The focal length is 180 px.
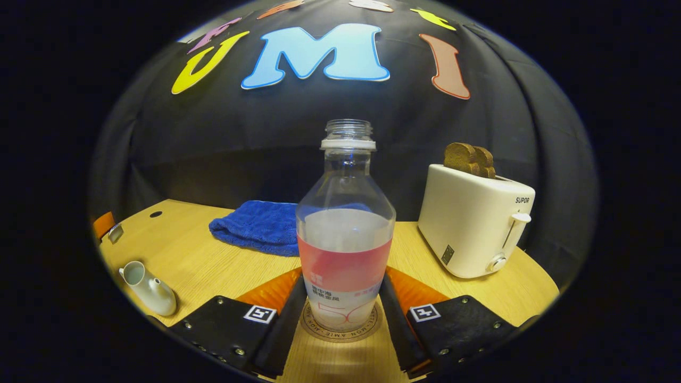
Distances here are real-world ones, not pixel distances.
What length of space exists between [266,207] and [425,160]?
0.396m

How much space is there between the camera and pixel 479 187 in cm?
15.2

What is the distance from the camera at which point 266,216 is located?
0.318 meters

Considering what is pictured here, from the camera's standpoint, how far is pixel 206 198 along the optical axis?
40.7cm

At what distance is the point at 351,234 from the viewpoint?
0.074m

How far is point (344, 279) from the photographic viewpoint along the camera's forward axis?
0.079 m

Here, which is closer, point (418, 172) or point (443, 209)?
point (443, 209)

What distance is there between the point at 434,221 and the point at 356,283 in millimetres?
246

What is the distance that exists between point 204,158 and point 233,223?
278 mm

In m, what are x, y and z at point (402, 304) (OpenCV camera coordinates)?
(0.035, 0.071, 0.074)

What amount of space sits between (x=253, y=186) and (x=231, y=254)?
213 mm

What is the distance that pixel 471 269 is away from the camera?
0.159 m

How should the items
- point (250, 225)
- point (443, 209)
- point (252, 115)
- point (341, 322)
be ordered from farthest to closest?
point (252, 115) > point (250, 225) > point (443, 209) > point (341, 322)

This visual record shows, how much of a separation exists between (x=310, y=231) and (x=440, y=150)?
40.6 cm

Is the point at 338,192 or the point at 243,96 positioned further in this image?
the point at 243,96

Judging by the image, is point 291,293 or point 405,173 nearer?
point 291,293

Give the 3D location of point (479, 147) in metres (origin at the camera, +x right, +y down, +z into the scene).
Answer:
(0.236, -0.093, 0.205)

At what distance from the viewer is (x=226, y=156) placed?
354 millimetres

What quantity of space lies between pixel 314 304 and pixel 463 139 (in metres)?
0.500

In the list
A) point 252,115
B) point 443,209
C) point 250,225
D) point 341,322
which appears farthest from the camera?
point 252,115

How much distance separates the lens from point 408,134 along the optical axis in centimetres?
34.3

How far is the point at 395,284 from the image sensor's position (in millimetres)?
99

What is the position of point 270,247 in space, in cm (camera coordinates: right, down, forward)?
(-11.7, 9.5, 24.9)
